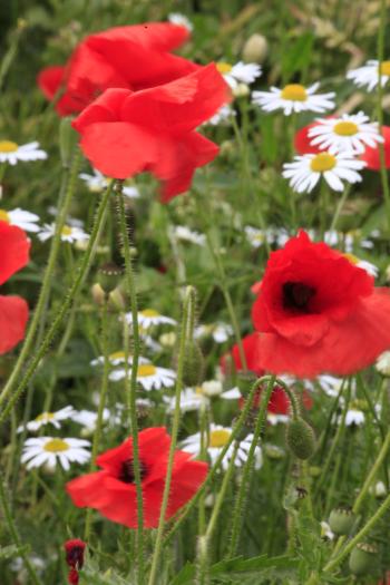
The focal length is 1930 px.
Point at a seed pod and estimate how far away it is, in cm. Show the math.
Location: (300, 438)
Opposite edges: (294, 418), (306, 458)
Apparent size = sqrt((306 - 294)^2 + (458 - 418)^2) = 42 px
Actual size: about 1.9 cm
Depth = focal length * actual size / apparent size = 1930 * 1.9 / 42 = 87.3 cm
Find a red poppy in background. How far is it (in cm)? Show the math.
Location: (117, 64)
Opposite edges: (41, 89), (187, 37)
Apparent size = sqrt((187 - 41)^2 + (89 - 37)^2) = 155 px
Actual size: about 6.8 cm
Depth = focal length * actual size / apparent size = 1930 * 6.8 / 155 = 84.7 cm
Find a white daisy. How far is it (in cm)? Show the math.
Location: (322, 168)
Opposite edges: (282, 174), (363, 167)
Apparent size = sqrt((363 - 282)^2 + (174 - 167)^2) = 81 px
Actual size: about 4.7 cm
Depth = focal length * actual size / apparent size = 1930 * 4.7 / 81 = 112.0 cm
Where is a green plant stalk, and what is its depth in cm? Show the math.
Location: (133, 378)
Opposite edges: (119, 184), (143, 582)
Apparent size = sqrt((143 - 119)^2 + (582 - 184)^2) = 399 px
Actual size: about 17.5 cm
Depth = focal length * actual size / apparent size = 1930 * 17.5 / 399 = 84.6 cm
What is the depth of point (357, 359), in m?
0.811
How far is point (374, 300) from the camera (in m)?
0.841
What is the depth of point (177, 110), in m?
0.802
